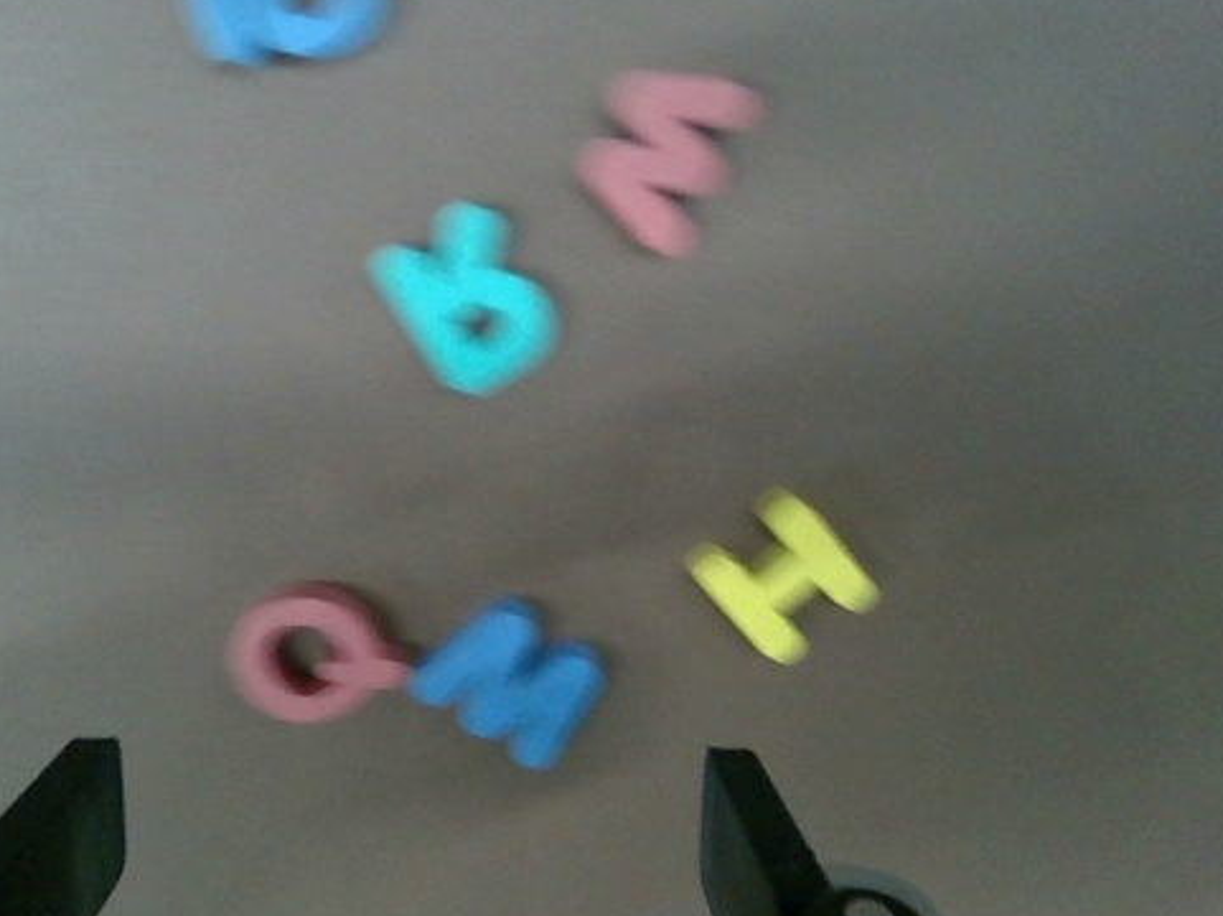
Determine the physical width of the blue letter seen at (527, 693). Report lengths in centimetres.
3.7
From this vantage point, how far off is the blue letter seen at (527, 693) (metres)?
0.232
